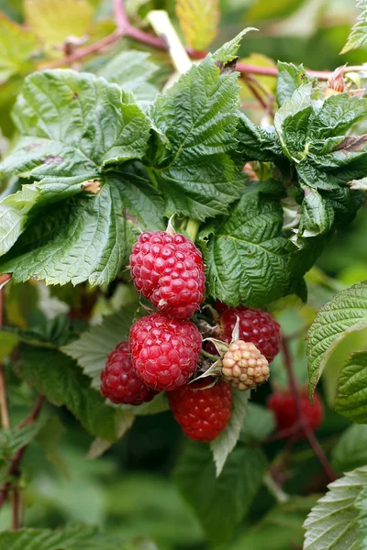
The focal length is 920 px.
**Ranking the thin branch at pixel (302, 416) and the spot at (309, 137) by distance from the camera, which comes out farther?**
thin branch at pixel (302, 416)

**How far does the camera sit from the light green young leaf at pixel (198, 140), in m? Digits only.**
0.252

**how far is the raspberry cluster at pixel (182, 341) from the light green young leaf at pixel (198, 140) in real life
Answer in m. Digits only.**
0.058

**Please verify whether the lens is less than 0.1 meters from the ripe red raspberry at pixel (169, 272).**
no

